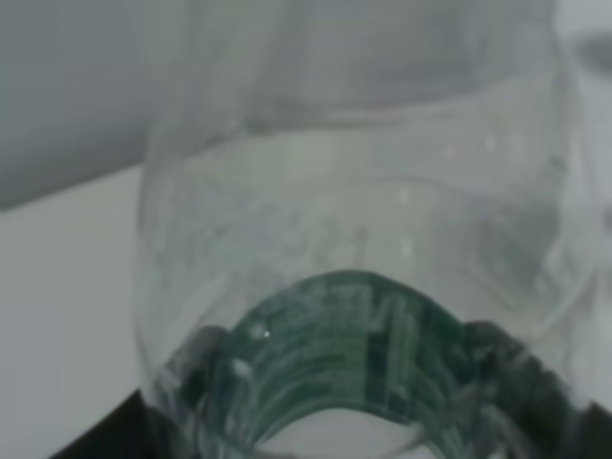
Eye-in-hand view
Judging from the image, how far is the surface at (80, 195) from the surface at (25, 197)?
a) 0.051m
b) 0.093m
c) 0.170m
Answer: b
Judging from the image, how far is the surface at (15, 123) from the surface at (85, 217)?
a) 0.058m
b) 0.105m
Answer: b
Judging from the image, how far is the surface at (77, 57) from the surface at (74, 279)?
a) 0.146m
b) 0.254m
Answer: a
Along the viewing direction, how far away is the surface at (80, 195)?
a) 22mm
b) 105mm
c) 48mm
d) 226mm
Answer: d
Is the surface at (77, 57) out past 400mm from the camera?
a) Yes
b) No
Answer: b
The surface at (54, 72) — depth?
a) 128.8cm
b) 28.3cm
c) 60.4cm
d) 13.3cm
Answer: b
